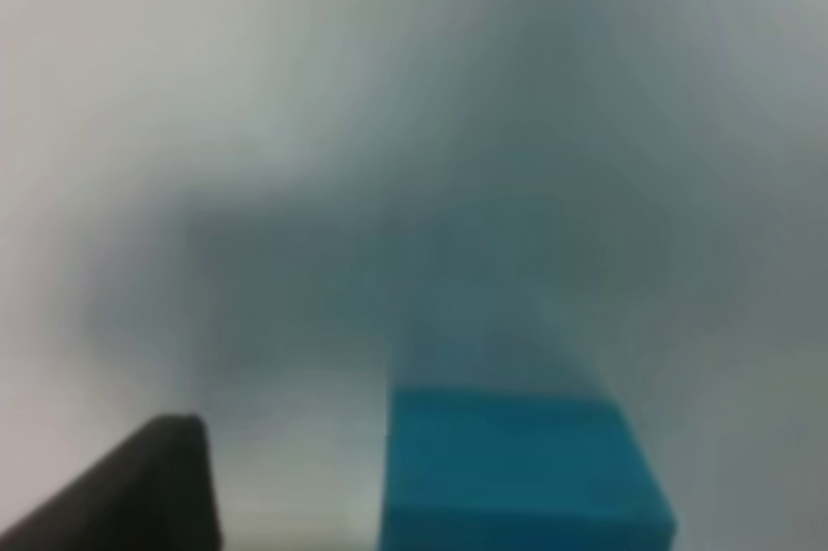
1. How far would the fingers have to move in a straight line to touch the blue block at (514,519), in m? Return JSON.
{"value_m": 0.015}
